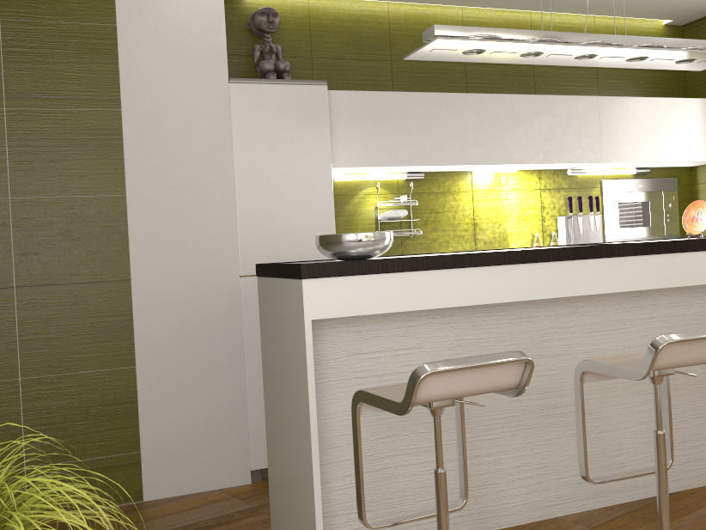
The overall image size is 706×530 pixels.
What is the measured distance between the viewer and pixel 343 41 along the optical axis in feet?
15.1

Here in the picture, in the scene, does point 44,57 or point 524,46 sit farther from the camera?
point 44,57

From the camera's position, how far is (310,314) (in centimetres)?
263

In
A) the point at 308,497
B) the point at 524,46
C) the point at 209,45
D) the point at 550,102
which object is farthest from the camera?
the point at 550,102

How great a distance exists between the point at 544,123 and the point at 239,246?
2.10 meters

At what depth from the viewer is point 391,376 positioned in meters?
2.96

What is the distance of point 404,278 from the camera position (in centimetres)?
276

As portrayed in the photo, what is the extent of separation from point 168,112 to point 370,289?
1679 mm

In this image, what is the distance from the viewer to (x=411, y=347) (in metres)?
2.99

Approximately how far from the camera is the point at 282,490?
304 centimetres

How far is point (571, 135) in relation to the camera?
479 cm

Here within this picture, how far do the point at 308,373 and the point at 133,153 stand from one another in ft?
5.57

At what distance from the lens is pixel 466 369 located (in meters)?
2.13

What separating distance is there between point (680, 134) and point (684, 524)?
2.92 meters

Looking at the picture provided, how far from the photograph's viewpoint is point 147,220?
374 centimetres

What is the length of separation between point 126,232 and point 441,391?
213 cm

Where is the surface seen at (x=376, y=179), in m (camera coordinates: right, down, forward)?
(0.15, -0.52, 4.68)

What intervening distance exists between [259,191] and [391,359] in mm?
1388

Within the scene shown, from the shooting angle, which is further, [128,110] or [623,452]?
[128,110]

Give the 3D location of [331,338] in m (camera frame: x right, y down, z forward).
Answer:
(-0.08, 0.27, 2.87)

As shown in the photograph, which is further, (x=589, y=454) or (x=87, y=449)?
(x=87, y=449)

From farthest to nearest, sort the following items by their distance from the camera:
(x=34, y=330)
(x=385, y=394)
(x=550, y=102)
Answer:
(x=550, y=102) → (x=34, y=330) → (x=385, y=394)

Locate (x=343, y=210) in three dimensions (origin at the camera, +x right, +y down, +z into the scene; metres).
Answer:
(-0.06, -0.33, 4.60)
